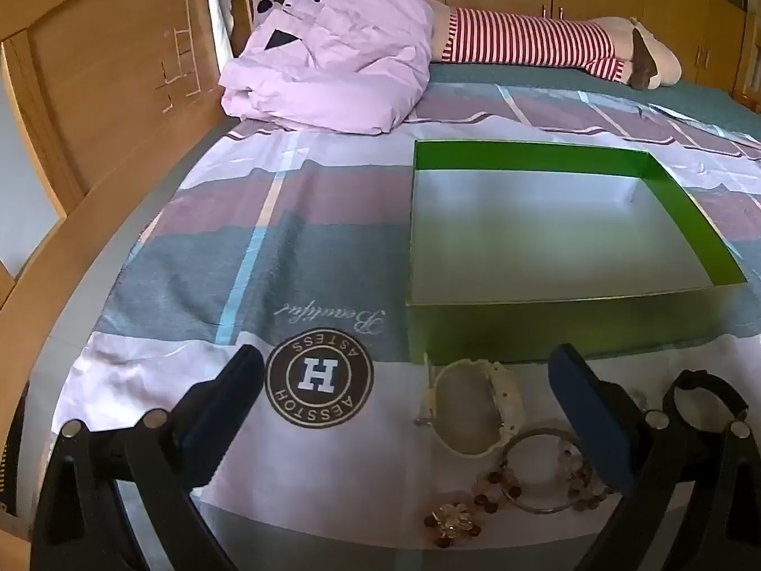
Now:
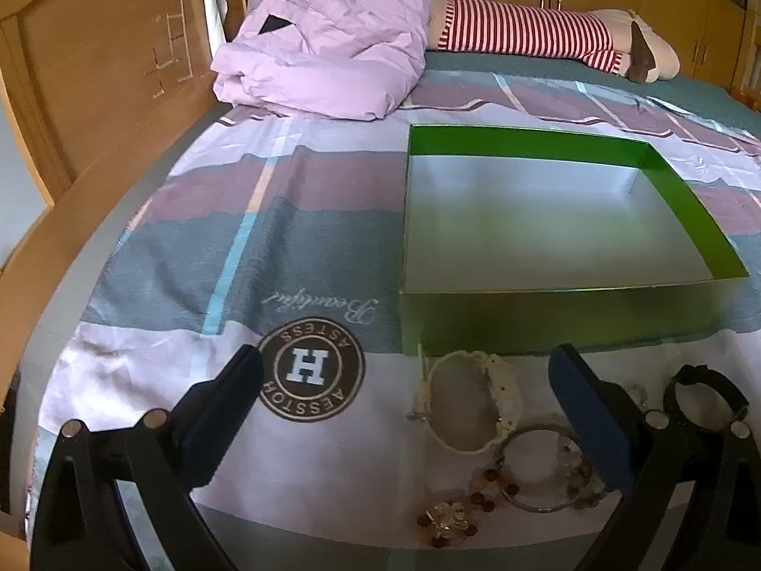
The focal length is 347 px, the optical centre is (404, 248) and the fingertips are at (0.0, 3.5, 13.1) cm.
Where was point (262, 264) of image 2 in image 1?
[272, 277]
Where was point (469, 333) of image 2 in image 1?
[474, 342]
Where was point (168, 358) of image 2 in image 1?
[181, 368]
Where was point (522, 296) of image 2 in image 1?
[523, 306]
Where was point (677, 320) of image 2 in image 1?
[678, 326]
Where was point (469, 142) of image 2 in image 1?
[473, 155]
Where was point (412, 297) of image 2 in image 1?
[418, 308]
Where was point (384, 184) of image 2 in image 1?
[391, 198]
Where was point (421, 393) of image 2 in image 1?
[427, 399]
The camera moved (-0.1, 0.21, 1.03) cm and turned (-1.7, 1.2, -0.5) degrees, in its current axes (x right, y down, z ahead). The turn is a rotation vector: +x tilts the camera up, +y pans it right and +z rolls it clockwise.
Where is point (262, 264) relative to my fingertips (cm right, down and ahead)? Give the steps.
Same point in image 1: (272, 277)
Lens distortion: small
With the camera's turn undone = (272, 277) rotated by (1.7, -1.2, 0.5) degrees = (264, 266)
Shift in x = 264 - 262 = 2 px, too small to triangulate
Depth ≈ 27.5 cm
Right of the camera ≈ -12.0 cm
Down from the camera ≈ 1.3 cm
From the fingertips = (right, down, depth) - fingertips = (-12.0, 1.3, 27.5) - (0.0, 3.5, 13.1) = (-12.0, -2.2, 14.4) cm
Is that point where the fingertips would close? no
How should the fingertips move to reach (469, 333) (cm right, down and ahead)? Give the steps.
Same point in image 1: (474, 342)
Lens distortion: small
With the camera's turn undone = (474, 342) rotated by (1.7, -1.2, 0.5) degrees = (465, 331)
Shift in x = 465 - 469 = -4 px, too small to triangulate
Depth ≈ 20.9 cm
Right of the camera = (x - centre x) × depth / focal length = (469 - 404) × 20.9 / 347 = 3.9 cm
Down from the camera = (y - centre y) × depth / focal length = (333 - 248) × 20.9 / 347 = 5.1 cm
From the fingertips = (right, down, depth) - fingertips = (3.9, 5.1, 20.9) - (0.0, 3.5, 13.1) = (3.9, 1.6, 7.8) cm
Is that point where the fingertips would close? no
